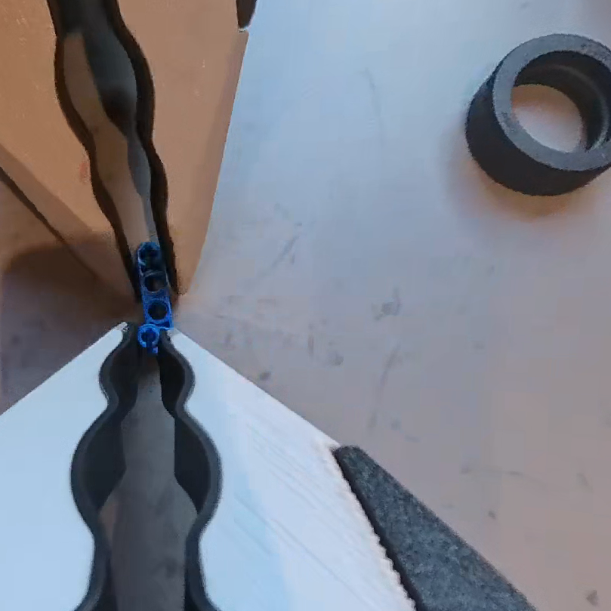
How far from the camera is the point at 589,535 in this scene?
0.591 feet

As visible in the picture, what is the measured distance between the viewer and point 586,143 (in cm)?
21.6

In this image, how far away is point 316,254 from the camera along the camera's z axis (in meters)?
0.18

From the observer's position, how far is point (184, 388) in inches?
4.57

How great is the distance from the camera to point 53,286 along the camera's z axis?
162mm

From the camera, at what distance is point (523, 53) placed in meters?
0.20
